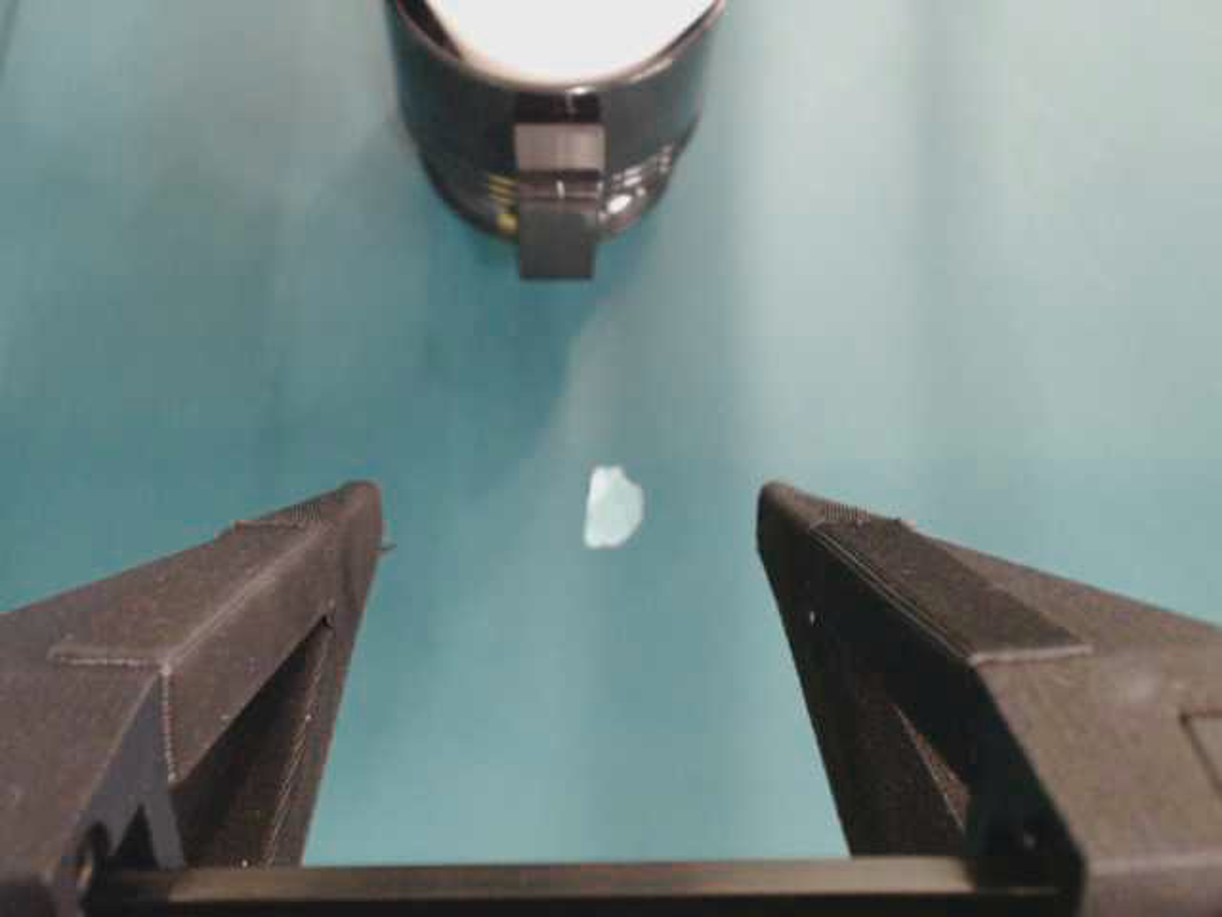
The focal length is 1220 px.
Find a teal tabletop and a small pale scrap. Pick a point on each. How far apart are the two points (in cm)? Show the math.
Teal tabletop: at (995, 285), depth ≈ 28.7 cm
Small pale scrap: at (615, 507), depth ≈ 26.5 cm
Difference across the image ≈ 10.4 cm
Depth difference = 28.7 - 26.5 = 2.2 cm
Total distance = √(difference across the image² + depth difference²) = √(10.4² + 2.2²) = 10.6 cm
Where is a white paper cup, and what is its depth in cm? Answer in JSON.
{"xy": [564, 29], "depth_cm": 21.7}
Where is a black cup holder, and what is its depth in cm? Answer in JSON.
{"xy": [552, 134], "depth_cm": 21.8}
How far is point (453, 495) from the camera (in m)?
0.264
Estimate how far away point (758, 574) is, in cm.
26.2
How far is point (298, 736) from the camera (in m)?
0.132
